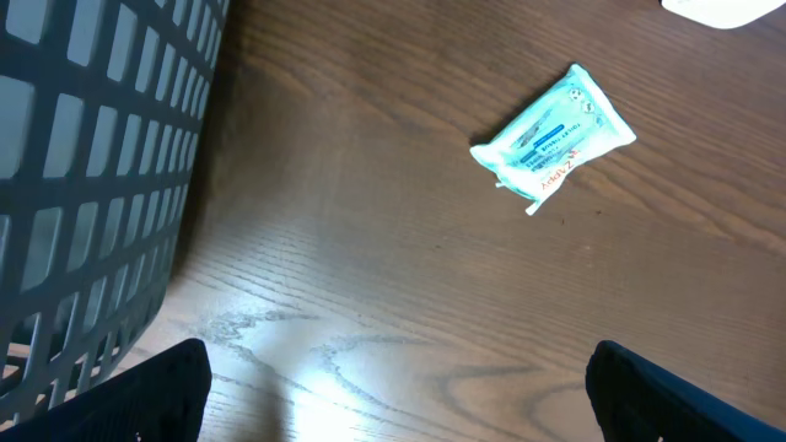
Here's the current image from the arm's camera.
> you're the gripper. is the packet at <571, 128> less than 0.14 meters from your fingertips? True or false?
False
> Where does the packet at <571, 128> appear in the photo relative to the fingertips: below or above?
Above
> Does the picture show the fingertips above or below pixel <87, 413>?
Above
